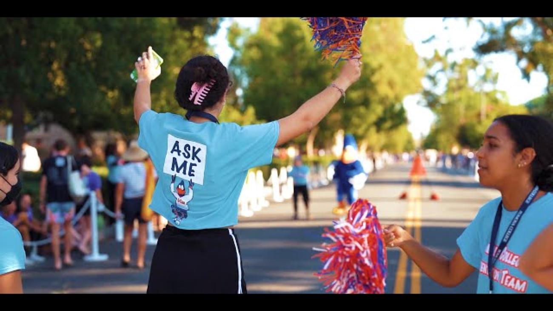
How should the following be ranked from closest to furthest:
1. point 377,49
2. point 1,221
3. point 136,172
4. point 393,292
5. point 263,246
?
point 1,221
point 393,292
point 136,172
point 263,246
point 377,49

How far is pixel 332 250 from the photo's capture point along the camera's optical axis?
4.25 metres

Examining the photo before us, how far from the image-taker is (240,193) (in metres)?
3.44

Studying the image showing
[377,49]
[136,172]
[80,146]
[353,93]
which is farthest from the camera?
[377,49]

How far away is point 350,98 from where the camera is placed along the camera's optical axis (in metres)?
52.6

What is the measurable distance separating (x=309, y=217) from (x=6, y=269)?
16.9 m

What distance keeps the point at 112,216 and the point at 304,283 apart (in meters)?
7.37

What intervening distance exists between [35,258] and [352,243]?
9328 mm

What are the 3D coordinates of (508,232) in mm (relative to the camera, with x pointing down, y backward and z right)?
(264, -2809, 794)

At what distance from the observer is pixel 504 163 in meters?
2.91

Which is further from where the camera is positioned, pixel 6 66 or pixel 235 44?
pixel 235 44

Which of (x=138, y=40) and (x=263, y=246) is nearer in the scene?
(x=263, y=246)

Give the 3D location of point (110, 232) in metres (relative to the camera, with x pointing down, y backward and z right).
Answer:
(1.55, -16.44, -3.33)

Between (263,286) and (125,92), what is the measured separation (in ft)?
40.4

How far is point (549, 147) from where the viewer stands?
9.37ft

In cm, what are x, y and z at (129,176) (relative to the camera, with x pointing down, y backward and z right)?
(30, -1173, -211)

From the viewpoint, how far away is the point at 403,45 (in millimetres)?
73125

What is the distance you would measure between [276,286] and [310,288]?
18.0 inches

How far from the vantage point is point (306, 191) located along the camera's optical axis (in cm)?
1892

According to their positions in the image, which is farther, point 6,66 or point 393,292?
point 6,66

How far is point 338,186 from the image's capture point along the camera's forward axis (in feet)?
51.6

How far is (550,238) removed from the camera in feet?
8.71

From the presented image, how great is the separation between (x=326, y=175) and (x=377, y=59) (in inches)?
516
